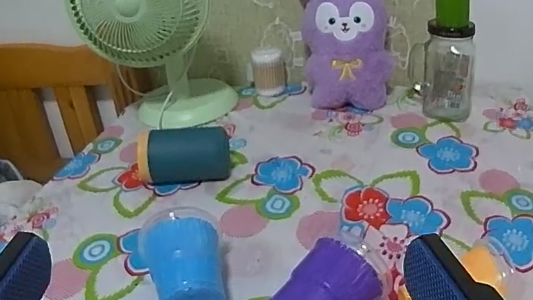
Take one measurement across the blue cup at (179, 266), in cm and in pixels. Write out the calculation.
Physical size ≈ 5.9 cm
Edges: (149, 271), (221, 261)
Apparent size = √((221 − 149)² + (271 − 261)²) = 73 px
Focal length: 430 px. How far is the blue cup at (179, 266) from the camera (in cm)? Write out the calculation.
Depth = focal length × physical size ÷ apparent size = 430 × 5.9 ÷ 73 = 34.8 cm
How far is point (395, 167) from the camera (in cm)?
49.0
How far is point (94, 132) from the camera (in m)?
0.925
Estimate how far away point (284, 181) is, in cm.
50.3
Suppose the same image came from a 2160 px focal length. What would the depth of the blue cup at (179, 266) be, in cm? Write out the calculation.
Depth = focal length × physical size ÷ apparent size = 2160 × 5.9 ÷ 73 = 174.6 cm
